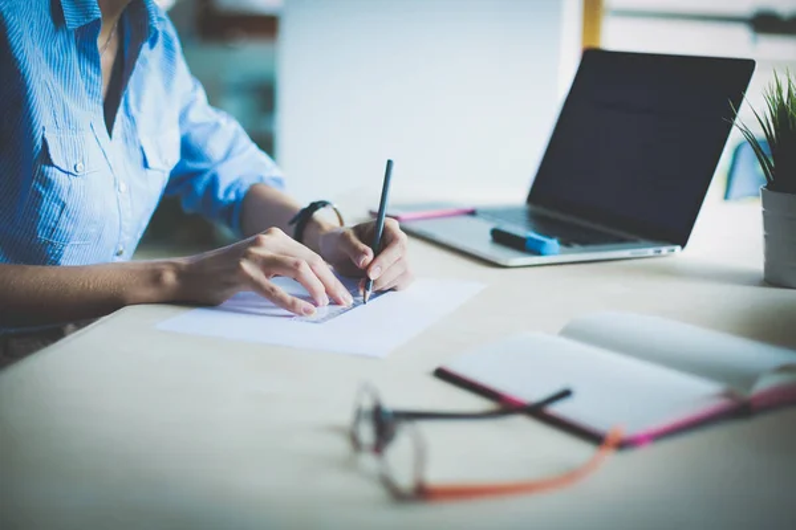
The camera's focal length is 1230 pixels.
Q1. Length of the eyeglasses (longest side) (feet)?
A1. 0.6

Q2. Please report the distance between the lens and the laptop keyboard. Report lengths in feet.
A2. 4.5

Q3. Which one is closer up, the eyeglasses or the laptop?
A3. eyeglasses

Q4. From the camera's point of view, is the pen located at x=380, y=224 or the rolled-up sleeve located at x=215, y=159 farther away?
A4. rolled-up sleeve

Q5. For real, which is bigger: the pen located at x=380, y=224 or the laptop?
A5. laptop

